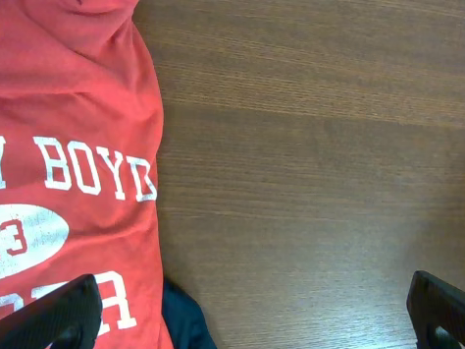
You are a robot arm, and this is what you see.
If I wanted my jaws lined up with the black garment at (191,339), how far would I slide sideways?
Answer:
5.9 centimeters to the left
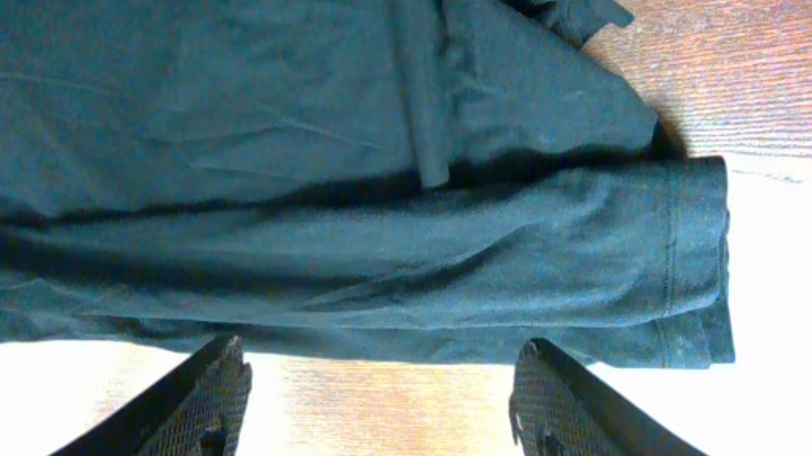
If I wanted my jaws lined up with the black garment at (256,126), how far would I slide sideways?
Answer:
7.8 centimeters to the left
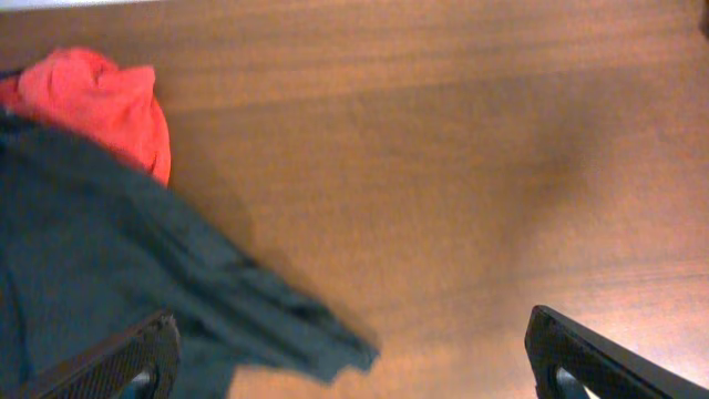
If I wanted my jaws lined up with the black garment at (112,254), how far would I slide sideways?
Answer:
21.7 centimeters to the left
